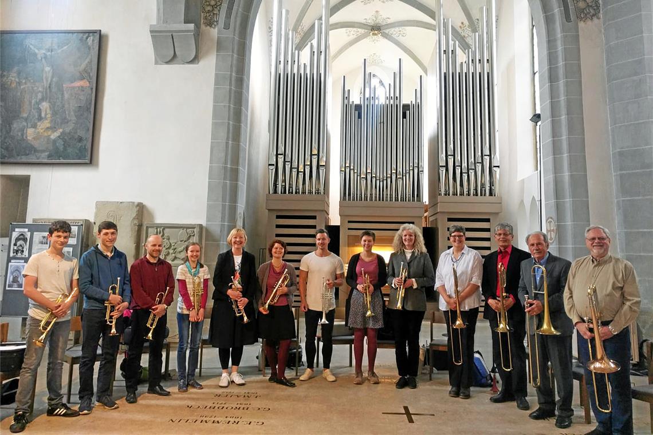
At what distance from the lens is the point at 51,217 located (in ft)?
19.6

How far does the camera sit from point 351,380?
13.7 ft

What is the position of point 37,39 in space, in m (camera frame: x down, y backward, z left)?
(-2.59, -6.30, 4.19)

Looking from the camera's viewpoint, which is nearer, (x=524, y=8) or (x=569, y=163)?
(x=569, y=163)

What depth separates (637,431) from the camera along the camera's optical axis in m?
2.97

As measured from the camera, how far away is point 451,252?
3.95 meters

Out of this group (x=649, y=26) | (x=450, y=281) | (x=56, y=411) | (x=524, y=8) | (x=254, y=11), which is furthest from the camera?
(x=524, y=8)

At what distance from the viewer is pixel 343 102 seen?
10.3 m

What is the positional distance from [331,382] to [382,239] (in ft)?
18.6

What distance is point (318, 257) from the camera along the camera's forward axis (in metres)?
4.21

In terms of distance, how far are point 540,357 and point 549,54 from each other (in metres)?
4.44

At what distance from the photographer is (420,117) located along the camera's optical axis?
1025 centimetres

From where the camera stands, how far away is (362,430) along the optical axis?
2922mm

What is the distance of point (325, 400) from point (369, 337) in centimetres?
77

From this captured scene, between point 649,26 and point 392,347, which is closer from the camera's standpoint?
point 392,347

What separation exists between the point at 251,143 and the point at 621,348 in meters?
6.83

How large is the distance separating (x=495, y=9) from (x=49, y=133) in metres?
8.80

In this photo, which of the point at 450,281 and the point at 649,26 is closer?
the point at 450,281

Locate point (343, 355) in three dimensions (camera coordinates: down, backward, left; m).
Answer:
(1.77, -5.57, -0.22)

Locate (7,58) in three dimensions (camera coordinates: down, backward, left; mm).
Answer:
(-2298, -6289, 4617)

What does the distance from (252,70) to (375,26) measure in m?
6.82

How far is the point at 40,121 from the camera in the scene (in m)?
6.19

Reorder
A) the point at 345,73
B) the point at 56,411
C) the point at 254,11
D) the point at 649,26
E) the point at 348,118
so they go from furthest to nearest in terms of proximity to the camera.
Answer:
the point at 345,73 > the point at 348,118 > the point at 254,11 > the point at 649,26 > the point at 56,411
